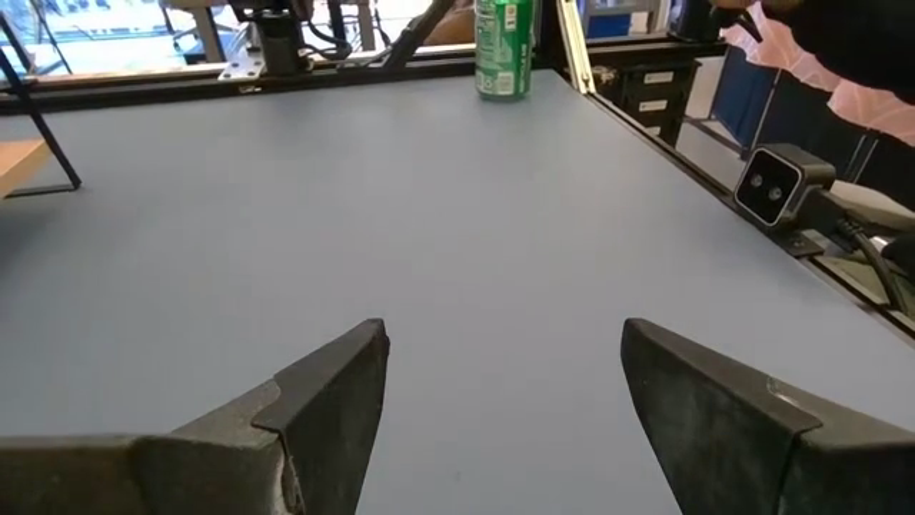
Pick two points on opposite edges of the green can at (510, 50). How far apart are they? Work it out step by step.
Real span ≈ 6.2 cm
Endpoints: (476, 50), (531, 50)
Apparent span = 531 - 476 = 55 px
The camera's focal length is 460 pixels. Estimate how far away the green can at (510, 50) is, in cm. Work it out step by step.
Depth = focal length · real span / apparent span = 460 · 6.2 / 55 = 51.9 cm
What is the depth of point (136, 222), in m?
0.36
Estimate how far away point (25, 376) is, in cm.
23.5
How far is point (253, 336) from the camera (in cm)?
26.0
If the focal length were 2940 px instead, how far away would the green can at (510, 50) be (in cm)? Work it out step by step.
Depth = focal length · real span / apparent span = 2940 · 6.2 / 55 = 331.4 cm
